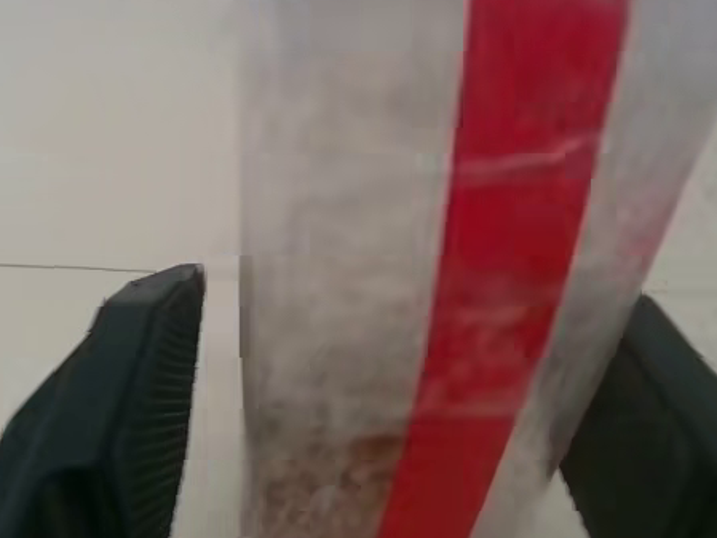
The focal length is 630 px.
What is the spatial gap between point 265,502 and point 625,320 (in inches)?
1.79

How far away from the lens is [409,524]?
0.07 metres

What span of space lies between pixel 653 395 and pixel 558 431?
0.037 feet

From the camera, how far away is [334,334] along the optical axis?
6.2cm

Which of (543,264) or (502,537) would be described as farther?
(502,537)

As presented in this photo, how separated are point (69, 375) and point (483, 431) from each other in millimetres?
44

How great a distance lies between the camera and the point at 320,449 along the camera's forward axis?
68 millimetres

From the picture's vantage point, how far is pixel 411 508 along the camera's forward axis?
0.07 meters

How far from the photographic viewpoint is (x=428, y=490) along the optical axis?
0.07 metres

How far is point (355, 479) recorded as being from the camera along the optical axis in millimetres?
70

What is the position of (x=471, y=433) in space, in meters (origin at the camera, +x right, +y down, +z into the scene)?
(0.012, 0.017, 0.067)

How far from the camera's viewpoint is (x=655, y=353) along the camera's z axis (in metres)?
0.07

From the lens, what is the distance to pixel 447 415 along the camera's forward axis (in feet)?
0.22

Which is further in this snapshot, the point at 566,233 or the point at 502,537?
the point at 502,537

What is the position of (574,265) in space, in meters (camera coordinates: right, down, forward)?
(0.020, 0.000, 0.061)

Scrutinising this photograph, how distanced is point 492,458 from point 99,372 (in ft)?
0.14

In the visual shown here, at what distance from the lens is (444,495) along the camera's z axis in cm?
7.2

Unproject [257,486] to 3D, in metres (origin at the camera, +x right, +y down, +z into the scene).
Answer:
(-0.012, 0.025, 0.074)
